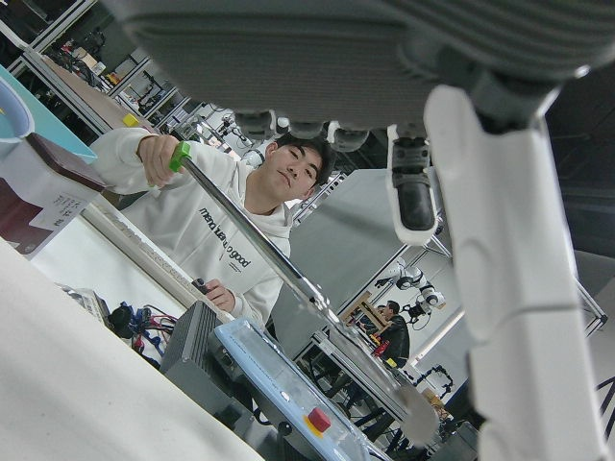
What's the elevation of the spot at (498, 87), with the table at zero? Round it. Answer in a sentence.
Its height is 21 cm.
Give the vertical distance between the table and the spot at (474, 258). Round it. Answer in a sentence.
Its height is 19 cm.
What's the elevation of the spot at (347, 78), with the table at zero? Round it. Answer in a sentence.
Its height is 20 cm.
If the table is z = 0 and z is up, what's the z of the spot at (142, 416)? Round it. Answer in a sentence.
It's 0 cm up.
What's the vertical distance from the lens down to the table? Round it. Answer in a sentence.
It's 17 cm up.
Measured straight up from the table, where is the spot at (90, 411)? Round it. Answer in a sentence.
It's 0 cm up.
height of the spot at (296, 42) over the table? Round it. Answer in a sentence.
Its height is 19 cm.
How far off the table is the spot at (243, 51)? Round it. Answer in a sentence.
Its height is 19 cm.
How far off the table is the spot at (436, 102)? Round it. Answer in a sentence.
It's 21 cm up.
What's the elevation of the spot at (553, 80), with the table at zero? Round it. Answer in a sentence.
Its height is 22 cm.
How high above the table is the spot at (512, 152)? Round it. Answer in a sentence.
Its height is 21 cm.
